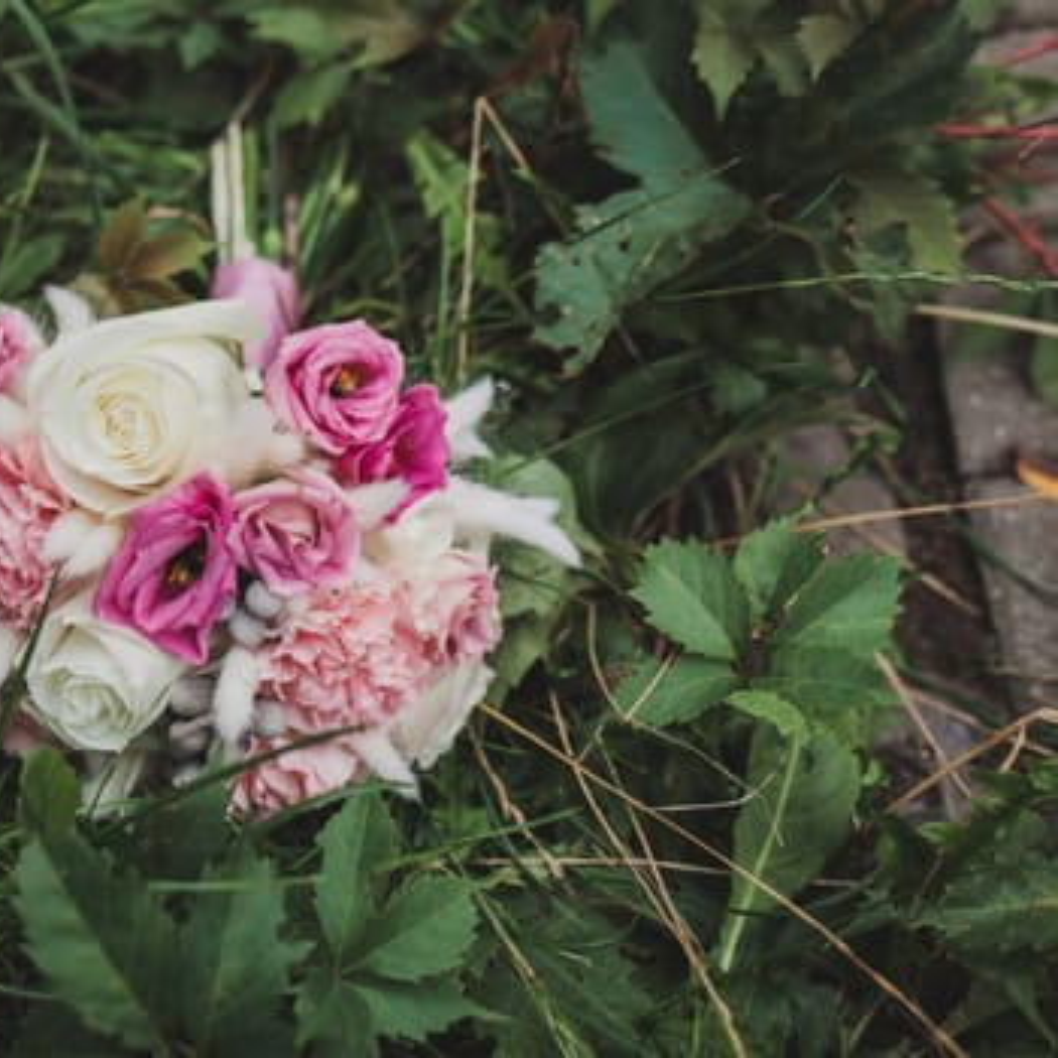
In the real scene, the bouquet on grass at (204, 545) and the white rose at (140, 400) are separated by 5.5cm, point to point.
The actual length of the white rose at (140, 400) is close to 8.5cm.
